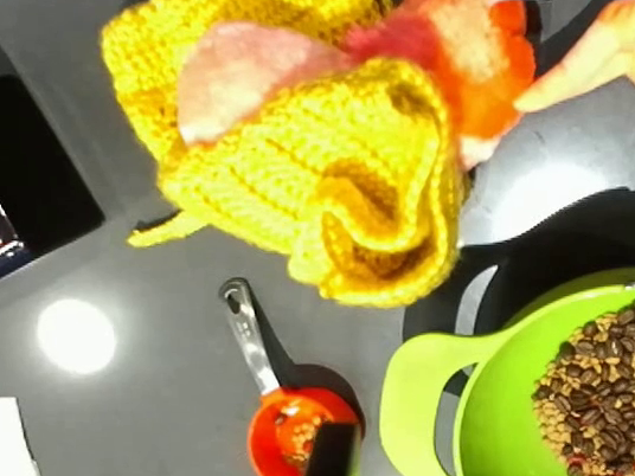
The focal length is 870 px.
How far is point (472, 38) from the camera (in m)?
0.38
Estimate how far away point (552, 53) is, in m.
0.43
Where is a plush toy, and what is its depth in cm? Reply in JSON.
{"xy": [318, 101], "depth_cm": 36.2}
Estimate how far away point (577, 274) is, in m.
0.48
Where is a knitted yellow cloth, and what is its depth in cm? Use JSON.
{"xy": [333, 180], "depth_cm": 38.3}
